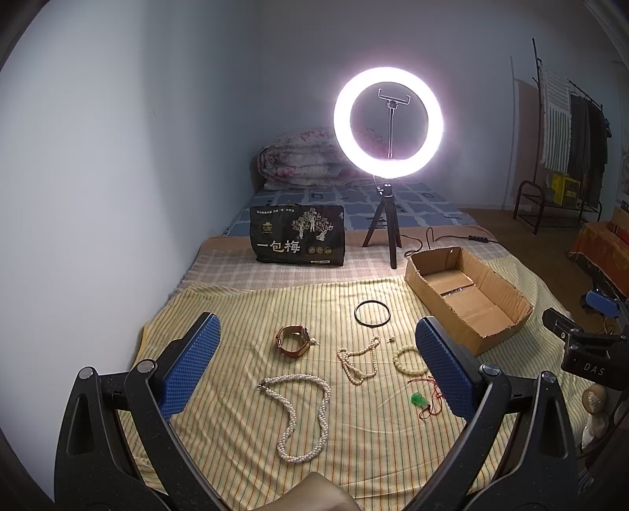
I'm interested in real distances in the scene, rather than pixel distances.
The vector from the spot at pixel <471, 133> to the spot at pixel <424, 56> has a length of 73.9 centimeters.
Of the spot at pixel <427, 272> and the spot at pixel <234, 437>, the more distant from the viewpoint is the spot at pixel <427, 272>.
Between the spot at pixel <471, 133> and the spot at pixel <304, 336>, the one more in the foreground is the spot at pixel <304, 336>.
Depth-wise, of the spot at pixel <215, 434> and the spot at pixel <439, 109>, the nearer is the spot at pixel <215, 434>.
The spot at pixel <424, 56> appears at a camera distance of 127.5 centimeters.
